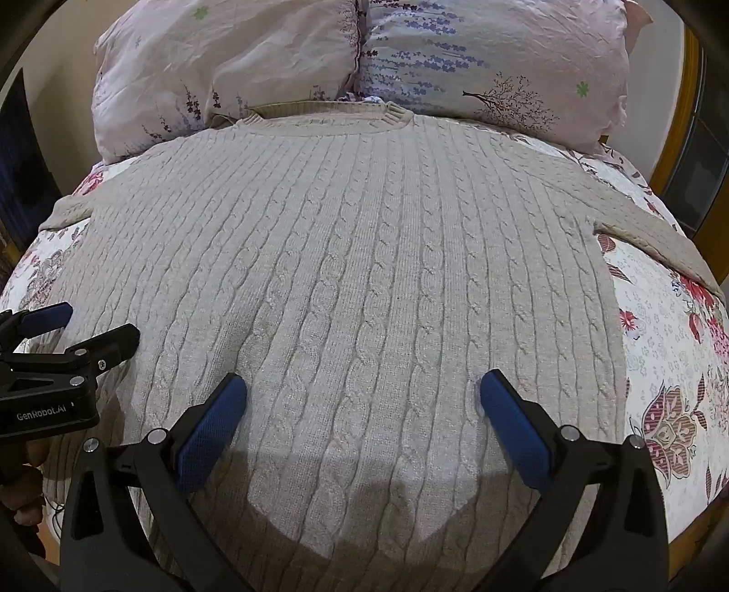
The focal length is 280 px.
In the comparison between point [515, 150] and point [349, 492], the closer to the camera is point [349, 492].
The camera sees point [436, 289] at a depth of thirteen centimetres.
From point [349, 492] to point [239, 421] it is five centimetres.
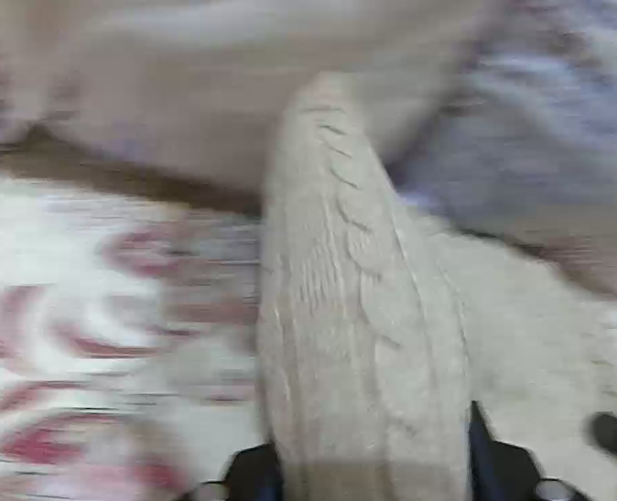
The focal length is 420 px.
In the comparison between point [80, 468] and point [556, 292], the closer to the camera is point [80, 468].
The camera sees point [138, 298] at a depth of seventeen centimetres.
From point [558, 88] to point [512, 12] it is six centimetres.
